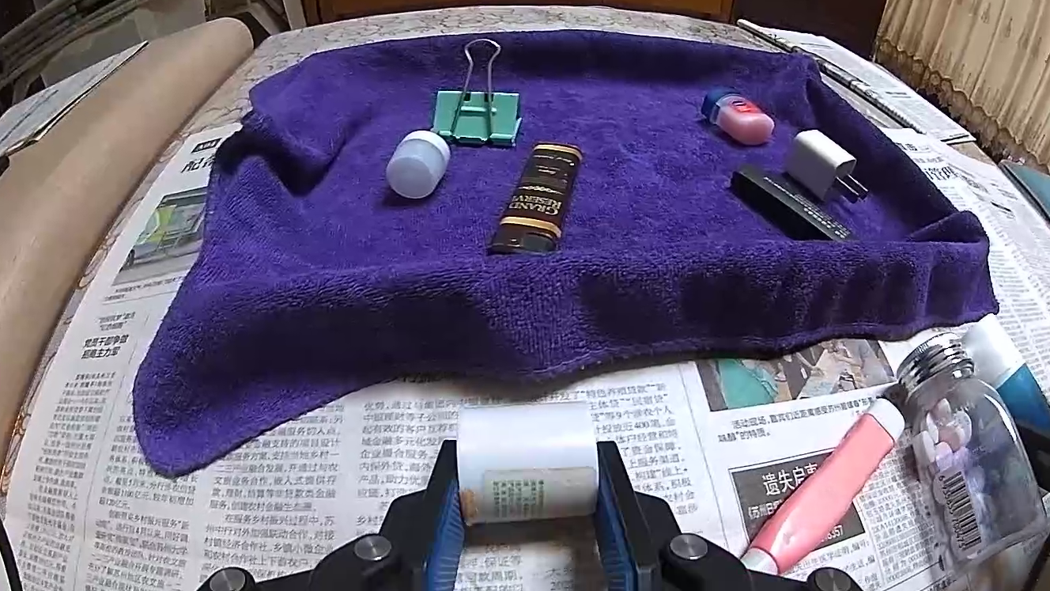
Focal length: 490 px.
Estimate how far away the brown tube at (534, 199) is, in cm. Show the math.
Physical size: about 2.2 cm
Endpoints: (512, 193), (566, 209)
Size in the image = sqrt((566 - 512)^2 + (209 - 193)^2) = 56 px
Distance from the camera = focal length * physical size / size in the image = 490 * 2.2 / 56 = 19.2 cm
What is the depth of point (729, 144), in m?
0.237
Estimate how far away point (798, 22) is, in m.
1.793
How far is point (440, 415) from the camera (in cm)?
13.9
